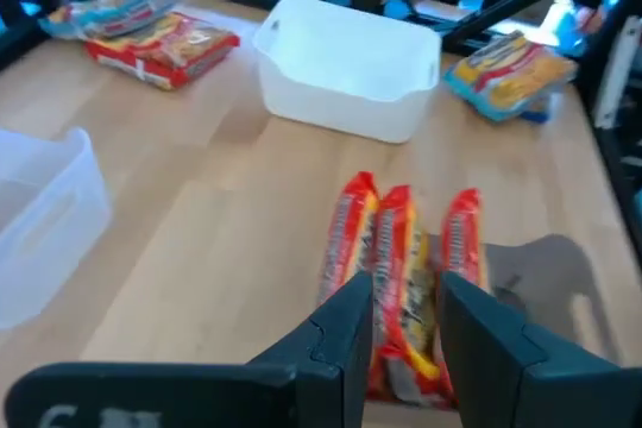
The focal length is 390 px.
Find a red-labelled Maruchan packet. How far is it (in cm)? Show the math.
Pixel: (404, 277)
Edge pixels: (392, 191), (407, 401)
Size in pixels = √((407 - 392)² + (401 - 191)²) = 211 px
Physical size ≈ 12.9 cm
Distance = focal length · physical size / size in pixels = 390 · 12.9 / 211 = 23.8 cm
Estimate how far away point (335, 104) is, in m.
0.416
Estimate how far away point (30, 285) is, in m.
0.261
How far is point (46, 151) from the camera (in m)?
0.303
